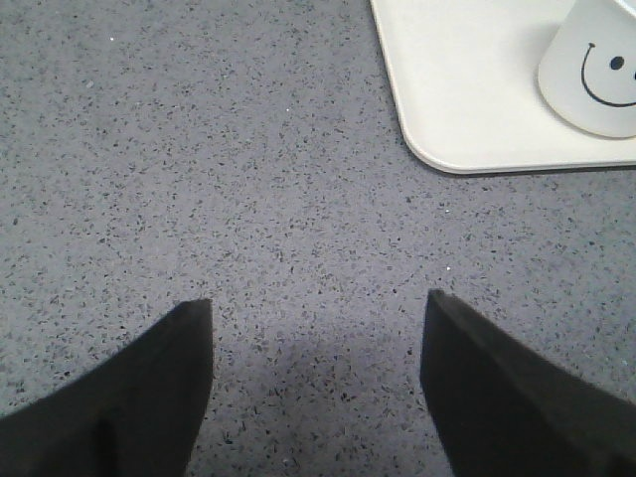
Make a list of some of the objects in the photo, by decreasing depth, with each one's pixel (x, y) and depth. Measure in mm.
- white rectangular tray: [468, 99], 335 mm
- white smiley face mug: [586, 75], 297 mm

